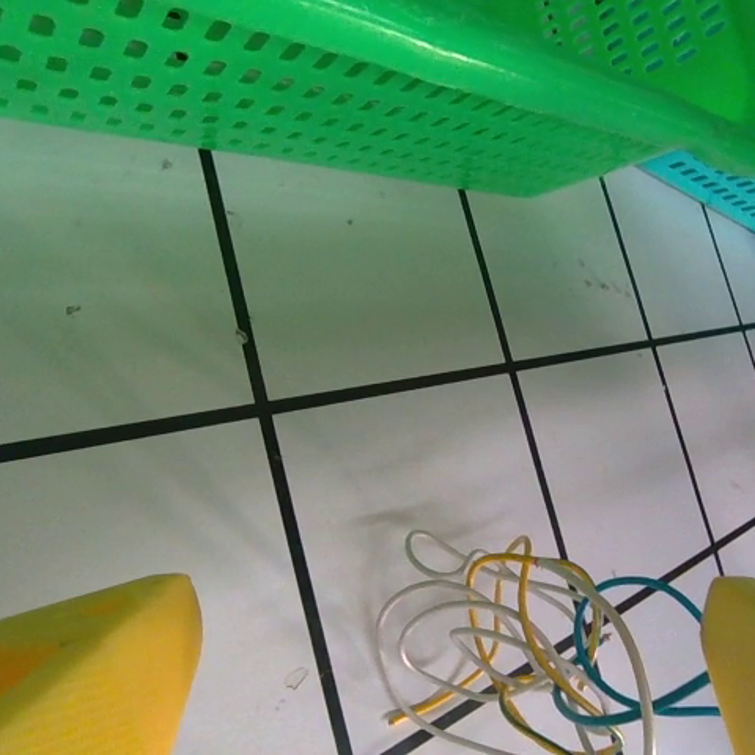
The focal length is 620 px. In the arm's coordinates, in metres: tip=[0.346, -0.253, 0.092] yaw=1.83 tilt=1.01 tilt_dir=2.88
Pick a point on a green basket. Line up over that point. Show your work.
Green basket: pixel (491, 95)
Where the gripper would land: (241, 609)
Error right in the image ≈ 0.000 m
Error up in the image ≈ 0.091 m
Image right, in the arm's axes = (cos(yaw), sin(yaw)) = (cos(1.83), sin(1.83)) = (-0.256, 0.967)
Image up, in the arm's axes = (-sin(yaw), cos(yaw)) = (-0.967, -0.256)
Move = error right × image right + error up × image up = 0.000 × (-0.256, 0.967) + 0.091 × (-0.967, -0.256) = (-0.088, -0.023) m
New position = tip + move = (0.346, -0.253) + (-0.088, -0.023) = (0.258, -0.276) m
Distance to move = √((-0.088)² + (-0.023)²) = 0.091 m
Lined up to begin with (within 0.02 m)? 0.091 ≥ 0.02, so no
